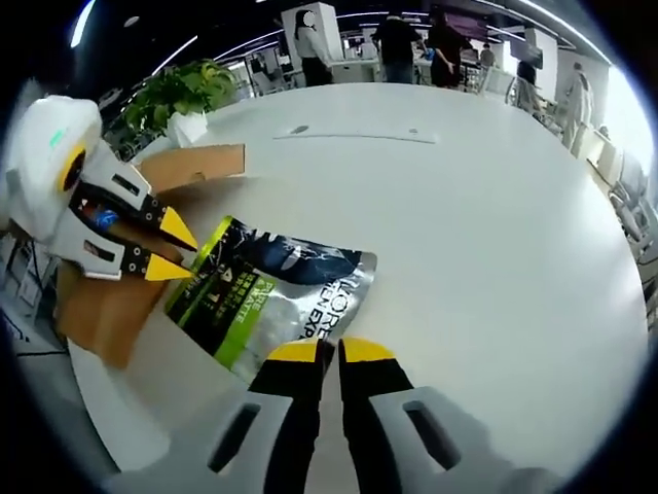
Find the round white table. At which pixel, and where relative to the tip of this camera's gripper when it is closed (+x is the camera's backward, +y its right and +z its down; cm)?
(464, 226), offset (-4.0, 11.0, -7.0)

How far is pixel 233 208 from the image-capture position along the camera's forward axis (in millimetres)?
241

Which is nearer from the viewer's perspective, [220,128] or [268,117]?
[268,117]

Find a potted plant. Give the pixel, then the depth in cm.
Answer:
(185,87), 39.0 cm

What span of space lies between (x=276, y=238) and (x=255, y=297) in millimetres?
59

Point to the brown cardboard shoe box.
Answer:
(103, 309)

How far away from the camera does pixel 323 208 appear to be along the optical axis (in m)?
0.212

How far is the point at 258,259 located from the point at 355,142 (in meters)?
0.232

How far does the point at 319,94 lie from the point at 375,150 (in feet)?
1.756

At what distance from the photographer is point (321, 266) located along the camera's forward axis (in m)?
0.159

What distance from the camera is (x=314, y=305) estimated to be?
14.3 centimetres

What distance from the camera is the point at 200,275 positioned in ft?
0.574

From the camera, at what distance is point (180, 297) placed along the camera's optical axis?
16.4 centimetres

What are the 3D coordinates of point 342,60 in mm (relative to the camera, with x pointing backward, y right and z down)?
(-3694, 322, -4249)

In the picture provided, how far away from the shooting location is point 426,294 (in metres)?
0.137

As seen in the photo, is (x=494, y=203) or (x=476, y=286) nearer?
(x=476, y=286)

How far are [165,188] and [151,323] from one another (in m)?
0.134

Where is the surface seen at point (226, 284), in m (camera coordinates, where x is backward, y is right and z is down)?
(-0.164, -0.085, 0.034)

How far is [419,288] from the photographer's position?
141 millimetres

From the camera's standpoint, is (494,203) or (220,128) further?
(220,128)
